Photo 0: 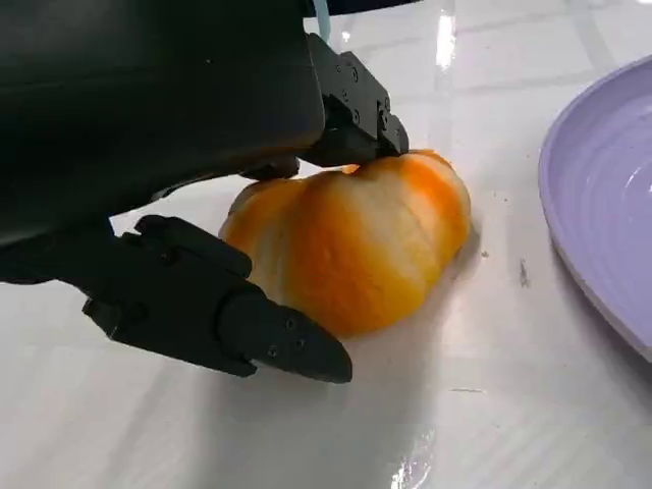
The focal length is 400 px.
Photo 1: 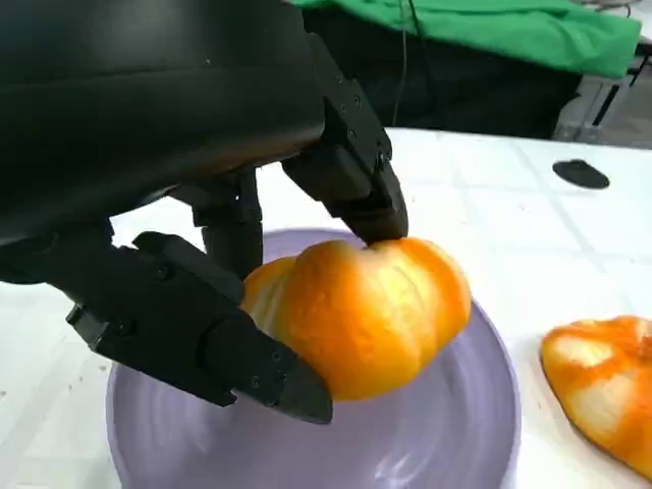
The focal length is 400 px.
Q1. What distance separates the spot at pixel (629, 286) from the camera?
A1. around 29.8 cm

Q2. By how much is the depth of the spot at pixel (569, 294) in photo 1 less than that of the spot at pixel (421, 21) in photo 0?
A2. 5.0 cm

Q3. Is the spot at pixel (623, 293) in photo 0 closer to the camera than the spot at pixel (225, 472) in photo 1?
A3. yes

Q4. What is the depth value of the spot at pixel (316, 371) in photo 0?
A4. around 10.8 cm

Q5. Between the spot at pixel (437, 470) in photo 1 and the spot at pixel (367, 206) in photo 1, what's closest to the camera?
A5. the spot at pixel (367, 206) in photo 1

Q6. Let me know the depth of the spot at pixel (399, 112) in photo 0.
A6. around 25.3 cm

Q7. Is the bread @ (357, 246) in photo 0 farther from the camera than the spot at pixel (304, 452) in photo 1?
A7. no

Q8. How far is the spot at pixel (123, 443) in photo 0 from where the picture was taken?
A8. around 15.1 cm

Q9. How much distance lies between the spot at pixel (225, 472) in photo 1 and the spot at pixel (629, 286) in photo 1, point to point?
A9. around 30.5 cm

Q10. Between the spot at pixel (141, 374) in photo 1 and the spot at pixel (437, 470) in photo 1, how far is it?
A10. around 14.8 cm

